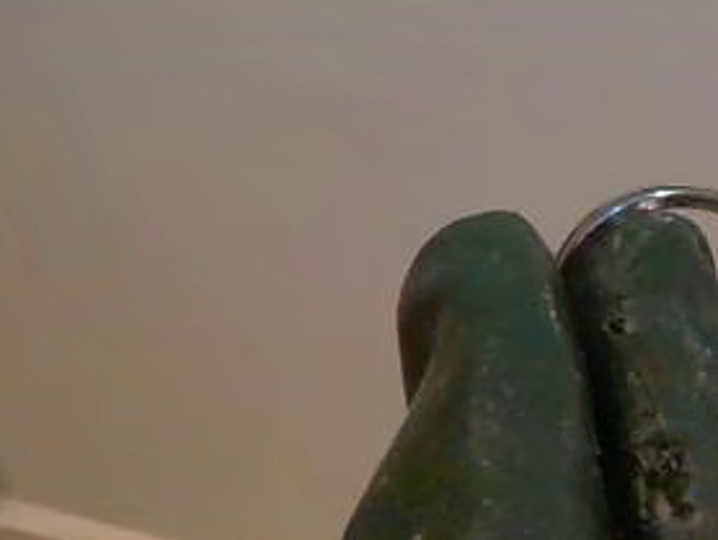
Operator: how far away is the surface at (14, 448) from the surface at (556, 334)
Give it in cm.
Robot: Looks like 84.6 cm.
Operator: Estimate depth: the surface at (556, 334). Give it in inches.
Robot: Somewhere near 3.0 in.
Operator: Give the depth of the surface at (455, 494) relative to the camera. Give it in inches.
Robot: Close to 2.4 in.
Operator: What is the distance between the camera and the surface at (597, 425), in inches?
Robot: Close to 2.8 in.
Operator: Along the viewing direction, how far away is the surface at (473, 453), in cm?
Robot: 6.4 cm or so.
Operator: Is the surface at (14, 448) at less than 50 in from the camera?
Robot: yes
